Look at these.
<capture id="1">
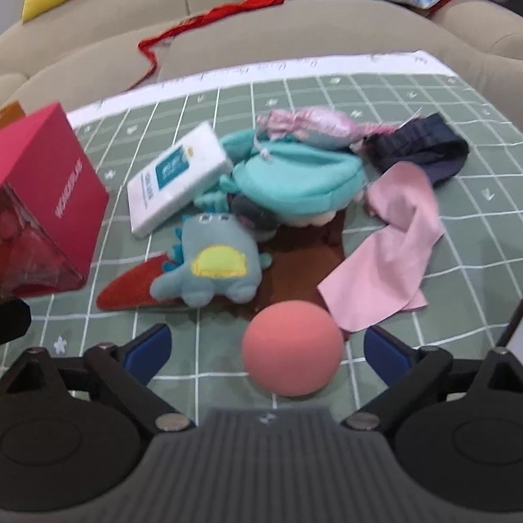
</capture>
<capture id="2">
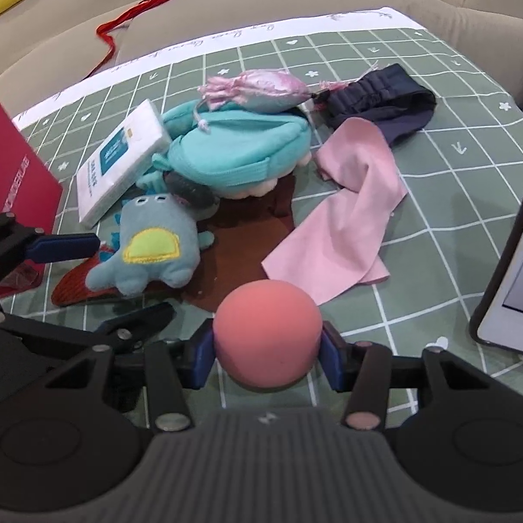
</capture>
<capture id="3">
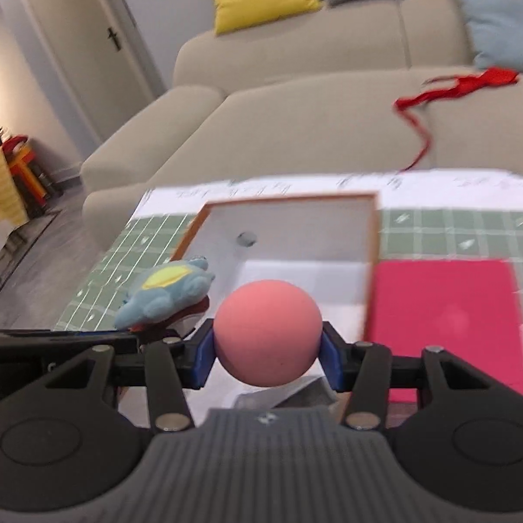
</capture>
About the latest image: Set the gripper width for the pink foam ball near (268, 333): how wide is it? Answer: Best guess: 0.043 m.
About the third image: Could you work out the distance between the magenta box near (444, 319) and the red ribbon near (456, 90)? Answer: Around 0.668 m, point to point.
